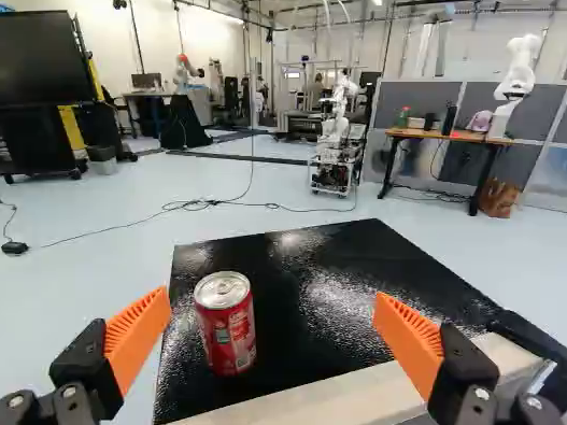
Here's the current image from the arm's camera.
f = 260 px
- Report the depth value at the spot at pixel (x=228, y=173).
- 3.83 m.
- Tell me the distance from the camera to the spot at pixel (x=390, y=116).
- 3.24 m.
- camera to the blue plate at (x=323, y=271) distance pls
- The camera can't see the blue plate from here.
